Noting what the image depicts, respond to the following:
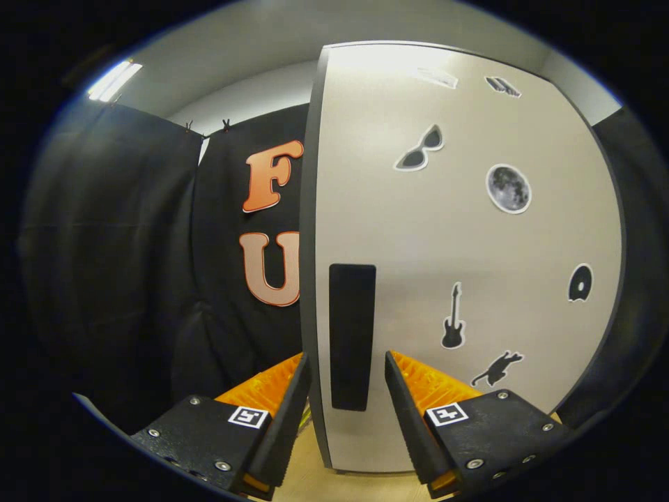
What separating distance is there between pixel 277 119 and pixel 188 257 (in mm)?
979

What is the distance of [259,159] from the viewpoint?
102.9 cm

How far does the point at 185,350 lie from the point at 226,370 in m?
0.250

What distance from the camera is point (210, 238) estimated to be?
1.082 metres

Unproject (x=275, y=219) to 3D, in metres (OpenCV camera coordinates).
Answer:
(-0.263, -0.160, 0.991)

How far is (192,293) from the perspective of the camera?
3.430 ft

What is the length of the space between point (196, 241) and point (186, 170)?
1.562 feet

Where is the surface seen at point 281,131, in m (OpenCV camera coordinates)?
(-0.283, -0.713, 1.014)

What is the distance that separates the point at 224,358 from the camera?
966 mm

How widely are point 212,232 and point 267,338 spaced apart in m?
0.677

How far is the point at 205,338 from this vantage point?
1.002 metres

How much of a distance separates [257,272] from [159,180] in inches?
30.58

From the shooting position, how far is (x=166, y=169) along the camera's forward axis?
0.894m

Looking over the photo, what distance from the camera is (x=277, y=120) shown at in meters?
1.028

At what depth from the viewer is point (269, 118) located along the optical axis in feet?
3.431

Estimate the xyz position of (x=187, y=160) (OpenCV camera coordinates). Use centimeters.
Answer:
(-85.0, -60.8, 101.9)

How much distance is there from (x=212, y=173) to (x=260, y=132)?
0.379 m

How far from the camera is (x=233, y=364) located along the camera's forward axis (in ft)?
3.128
